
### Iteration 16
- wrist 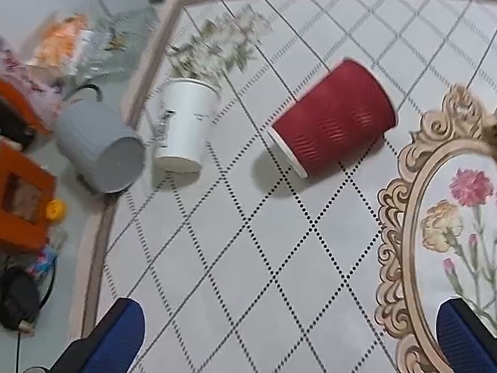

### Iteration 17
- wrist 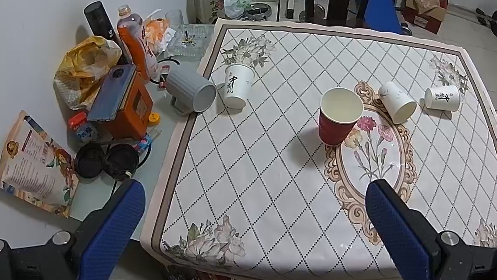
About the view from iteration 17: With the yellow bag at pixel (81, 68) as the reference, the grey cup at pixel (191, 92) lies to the right in the picture.
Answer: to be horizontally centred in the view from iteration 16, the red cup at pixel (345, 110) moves left.
